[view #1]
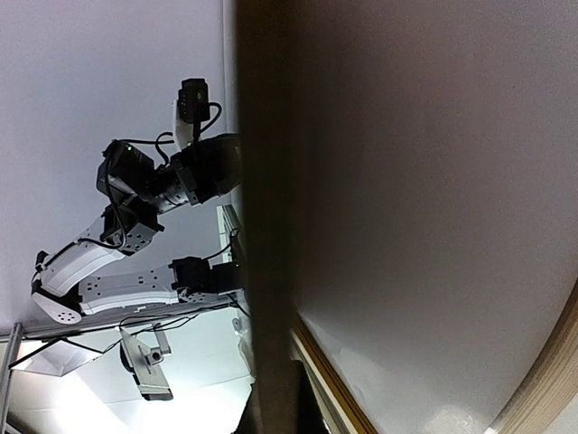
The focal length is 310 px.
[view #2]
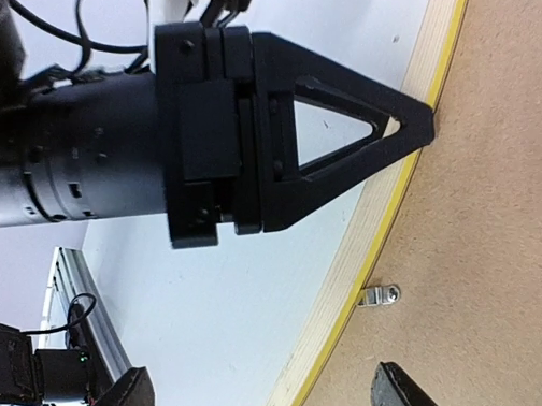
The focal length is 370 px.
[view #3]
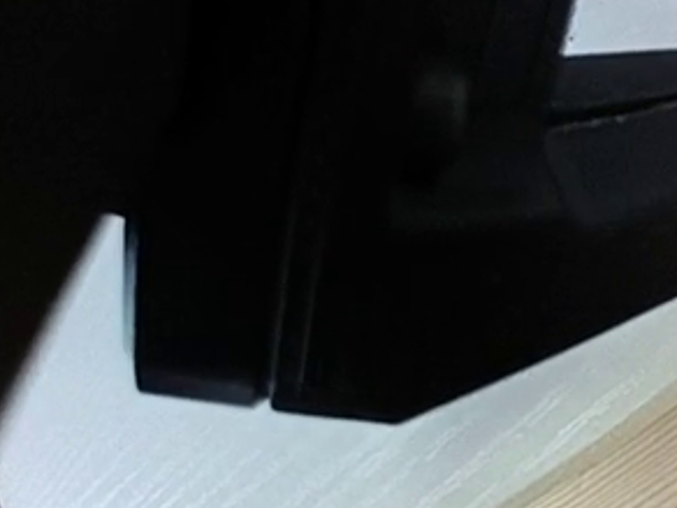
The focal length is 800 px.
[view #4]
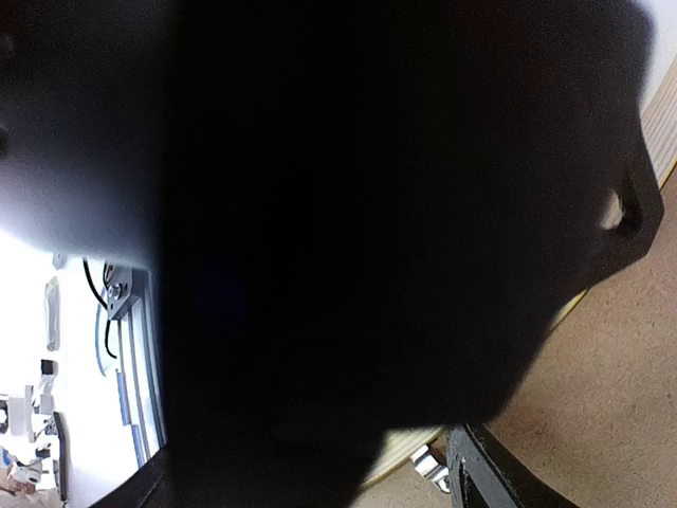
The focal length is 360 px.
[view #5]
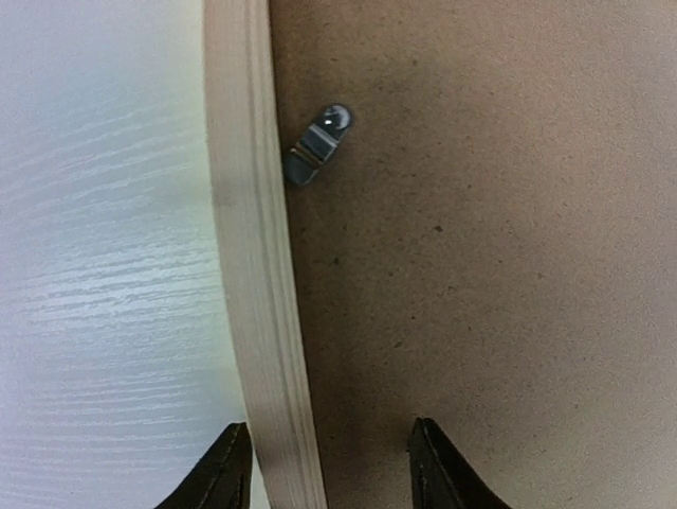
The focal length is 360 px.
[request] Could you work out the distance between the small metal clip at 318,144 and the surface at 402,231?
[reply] 3.1 centimeters
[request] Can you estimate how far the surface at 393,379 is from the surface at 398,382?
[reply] 0.2 centimeters
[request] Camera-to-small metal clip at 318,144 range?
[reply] 8.5 centimeters
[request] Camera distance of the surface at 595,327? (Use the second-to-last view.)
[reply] 8.8 centimeters
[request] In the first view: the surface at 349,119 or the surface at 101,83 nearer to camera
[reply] the surface at 349,119
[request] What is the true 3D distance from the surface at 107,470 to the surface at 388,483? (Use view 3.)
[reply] 9.3 centimeters
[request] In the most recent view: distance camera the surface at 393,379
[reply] 9.3 centimeters
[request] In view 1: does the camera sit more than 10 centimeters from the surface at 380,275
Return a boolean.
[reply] true
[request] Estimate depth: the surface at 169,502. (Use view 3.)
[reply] 18.1 centimeters
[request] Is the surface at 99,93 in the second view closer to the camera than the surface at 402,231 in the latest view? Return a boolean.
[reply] false
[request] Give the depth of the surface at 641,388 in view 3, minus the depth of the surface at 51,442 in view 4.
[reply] -32.8 centimeters
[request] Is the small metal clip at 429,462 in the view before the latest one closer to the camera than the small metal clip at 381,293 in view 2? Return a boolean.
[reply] true
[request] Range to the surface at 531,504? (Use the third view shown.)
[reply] 11.8 centimeters
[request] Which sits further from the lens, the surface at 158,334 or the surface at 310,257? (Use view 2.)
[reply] the surface at 158,334
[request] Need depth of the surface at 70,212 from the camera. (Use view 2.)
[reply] 12.6 centimeters
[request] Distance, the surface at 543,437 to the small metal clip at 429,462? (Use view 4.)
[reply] 4.1 centimeters
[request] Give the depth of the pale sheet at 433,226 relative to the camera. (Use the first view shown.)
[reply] 14.0 centimeters
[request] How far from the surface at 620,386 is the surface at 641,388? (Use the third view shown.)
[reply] 0.3 centimeters
